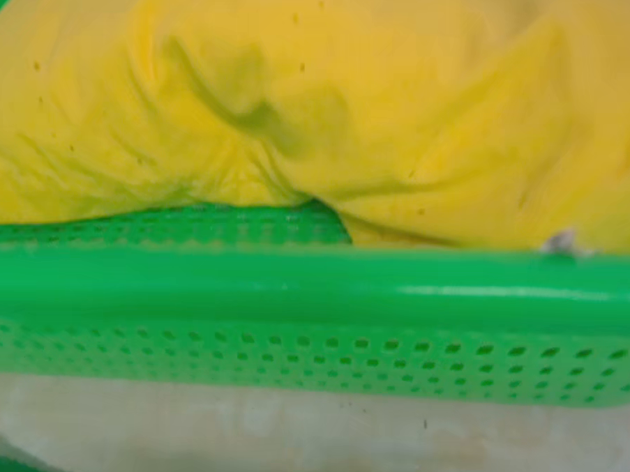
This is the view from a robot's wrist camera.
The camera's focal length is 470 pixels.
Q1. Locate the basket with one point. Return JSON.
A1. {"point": [218, 285]}

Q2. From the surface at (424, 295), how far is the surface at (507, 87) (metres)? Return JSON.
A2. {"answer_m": 0.091}

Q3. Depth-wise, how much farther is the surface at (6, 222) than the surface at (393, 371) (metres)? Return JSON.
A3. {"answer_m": 0.069}

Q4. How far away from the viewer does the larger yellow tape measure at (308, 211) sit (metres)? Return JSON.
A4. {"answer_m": null}

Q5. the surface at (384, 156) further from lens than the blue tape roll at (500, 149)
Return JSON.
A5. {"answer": null}

